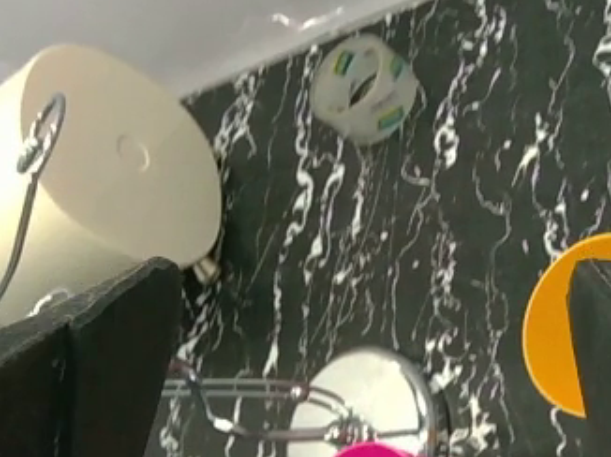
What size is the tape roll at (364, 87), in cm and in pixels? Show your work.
Actual span ≈ 8.9 cm
Opposite edges: (335, 128), (393, 52)
Span in the image = √((393 - 335)² + (128 - 52)²) = 96 px
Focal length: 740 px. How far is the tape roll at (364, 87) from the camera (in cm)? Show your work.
Depth = focal length · actual span / span in the image = 740 · 8.9 / 96 = 68.6 cm
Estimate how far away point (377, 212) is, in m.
0.669
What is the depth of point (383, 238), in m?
0.652
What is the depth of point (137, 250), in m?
0.654
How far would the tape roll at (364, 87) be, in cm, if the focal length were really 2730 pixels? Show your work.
Depth = focal length · actual span / span in the image = 2730 · 8.9 / 96 = 253.1 cm
